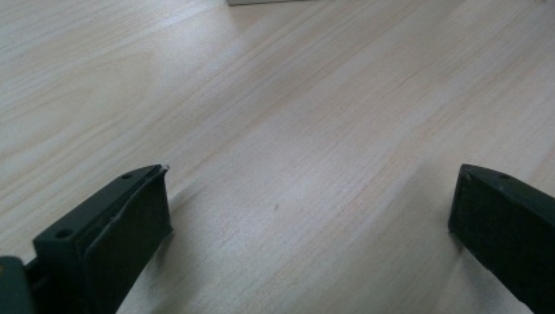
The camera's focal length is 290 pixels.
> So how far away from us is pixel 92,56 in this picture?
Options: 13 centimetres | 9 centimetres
13 centimetres
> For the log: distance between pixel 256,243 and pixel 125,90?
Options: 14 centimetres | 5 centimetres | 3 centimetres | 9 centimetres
9 centimetres
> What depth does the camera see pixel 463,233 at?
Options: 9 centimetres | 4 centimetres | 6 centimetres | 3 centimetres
9 centimetres
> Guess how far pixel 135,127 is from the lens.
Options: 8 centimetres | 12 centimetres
12 centimetres
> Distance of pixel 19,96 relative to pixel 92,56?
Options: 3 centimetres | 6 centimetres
3 centimetres
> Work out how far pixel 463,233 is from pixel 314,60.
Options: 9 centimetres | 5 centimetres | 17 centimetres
9 centimetres
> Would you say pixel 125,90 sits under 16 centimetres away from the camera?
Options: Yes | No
Yes
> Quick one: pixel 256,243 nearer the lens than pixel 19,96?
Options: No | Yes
Yes
